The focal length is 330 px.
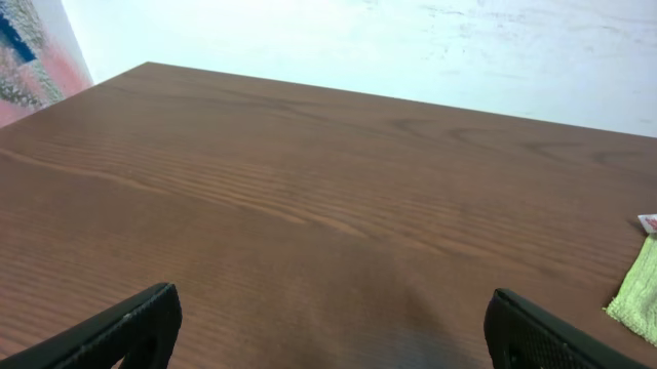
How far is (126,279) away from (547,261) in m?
0.377

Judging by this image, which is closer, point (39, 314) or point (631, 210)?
point (39, 314)

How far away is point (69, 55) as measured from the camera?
0.737 metres

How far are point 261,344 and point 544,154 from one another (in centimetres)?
45.6

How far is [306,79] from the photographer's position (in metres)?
0.645

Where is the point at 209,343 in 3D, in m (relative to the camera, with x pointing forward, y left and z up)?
(0.237, 0.086, -0.114)

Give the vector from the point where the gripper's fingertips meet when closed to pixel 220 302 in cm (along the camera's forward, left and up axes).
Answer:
(16.8, 8.6, -6.0)

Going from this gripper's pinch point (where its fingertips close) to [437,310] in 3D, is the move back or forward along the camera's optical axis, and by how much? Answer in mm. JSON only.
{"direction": "forward", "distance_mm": 172}

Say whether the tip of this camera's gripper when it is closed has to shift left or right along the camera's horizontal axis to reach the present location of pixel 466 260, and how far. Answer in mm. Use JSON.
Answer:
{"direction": "right", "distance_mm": 127}

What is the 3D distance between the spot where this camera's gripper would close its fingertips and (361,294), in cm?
19.1

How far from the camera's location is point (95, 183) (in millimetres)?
369

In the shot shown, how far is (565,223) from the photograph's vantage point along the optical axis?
0.357m

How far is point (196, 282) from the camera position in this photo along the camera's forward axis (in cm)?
27.6

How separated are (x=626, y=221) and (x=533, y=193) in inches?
3.77

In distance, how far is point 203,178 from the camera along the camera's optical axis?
1.270 ft

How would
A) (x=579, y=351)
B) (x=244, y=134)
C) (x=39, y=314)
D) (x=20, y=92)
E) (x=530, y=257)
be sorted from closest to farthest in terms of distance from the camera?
(x=579, y=351) < (x=39, y=314) < (x=530, y=257) < (x=244, y=134) < (x=20, y=92)

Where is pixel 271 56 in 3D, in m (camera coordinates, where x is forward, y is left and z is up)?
(0.635, 0.113, 0.245)

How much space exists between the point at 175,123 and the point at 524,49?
55.7cm

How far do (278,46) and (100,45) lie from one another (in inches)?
16.38

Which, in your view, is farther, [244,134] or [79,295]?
[244,134]

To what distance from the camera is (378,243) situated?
0.321 metres

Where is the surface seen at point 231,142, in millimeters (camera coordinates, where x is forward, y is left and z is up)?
(452, 134, 57)

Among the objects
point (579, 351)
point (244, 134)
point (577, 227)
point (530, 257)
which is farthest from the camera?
point (244, 134)

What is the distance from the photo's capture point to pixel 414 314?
26.3 centimetres

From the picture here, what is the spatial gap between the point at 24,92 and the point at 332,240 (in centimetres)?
77.2

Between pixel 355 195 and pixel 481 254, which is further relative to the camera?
pixel 355 195

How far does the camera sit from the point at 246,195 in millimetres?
368
